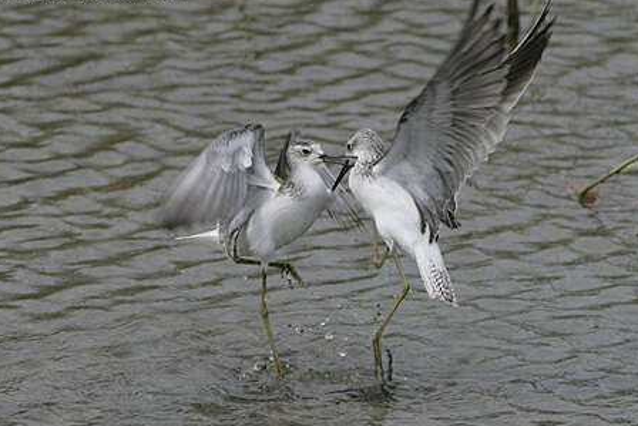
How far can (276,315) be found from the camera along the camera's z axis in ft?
49.6

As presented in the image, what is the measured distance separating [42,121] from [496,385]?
5874 mm

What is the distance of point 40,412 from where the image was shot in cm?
1290

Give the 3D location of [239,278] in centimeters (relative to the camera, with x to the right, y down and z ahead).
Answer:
(-41, 34, 1597)

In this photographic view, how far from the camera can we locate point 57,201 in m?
17.0

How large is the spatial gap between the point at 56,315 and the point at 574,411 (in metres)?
2.97

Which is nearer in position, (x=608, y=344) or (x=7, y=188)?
(x=608, y=344)

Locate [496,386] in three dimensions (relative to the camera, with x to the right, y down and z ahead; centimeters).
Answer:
(79, 77, 1357)

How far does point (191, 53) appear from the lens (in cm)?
2077

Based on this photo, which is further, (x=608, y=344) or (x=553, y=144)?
(x=553, y=144)

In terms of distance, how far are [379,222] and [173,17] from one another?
328 inches

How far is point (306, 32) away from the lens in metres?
21.4

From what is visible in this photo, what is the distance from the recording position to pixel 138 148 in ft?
59.9

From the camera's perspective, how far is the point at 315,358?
47.1 ft

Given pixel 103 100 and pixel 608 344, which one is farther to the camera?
pixel 103 100

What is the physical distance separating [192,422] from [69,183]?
4.69m

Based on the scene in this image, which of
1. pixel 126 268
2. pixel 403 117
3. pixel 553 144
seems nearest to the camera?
pixel 403 117

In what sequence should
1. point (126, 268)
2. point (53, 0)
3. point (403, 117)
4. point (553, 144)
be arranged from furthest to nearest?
point (53, 0) > point (553, 144) > point (126, 268) > point (403, 117)

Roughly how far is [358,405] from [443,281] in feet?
2.15

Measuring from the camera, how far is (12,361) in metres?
13.8

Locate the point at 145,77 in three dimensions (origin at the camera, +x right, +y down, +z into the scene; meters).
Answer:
(-1.13, -0.88, 20.02)

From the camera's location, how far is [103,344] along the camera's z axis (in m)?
14.3

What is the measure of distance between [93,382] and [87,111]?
573cm
